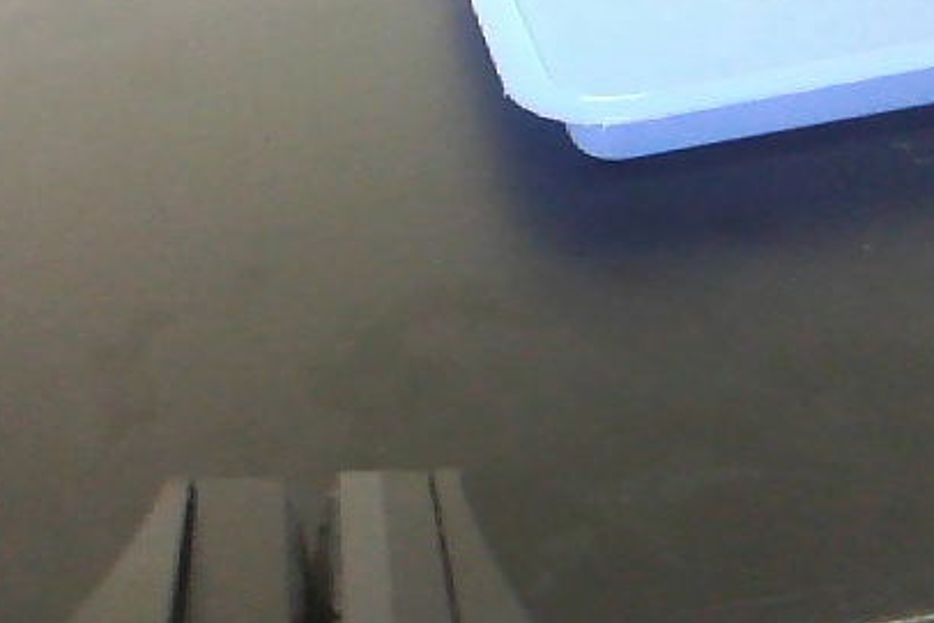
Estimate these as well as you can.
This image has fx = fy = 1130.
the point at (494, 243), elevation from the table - 0.0 inches
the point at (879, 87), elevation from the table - 0.8 inches
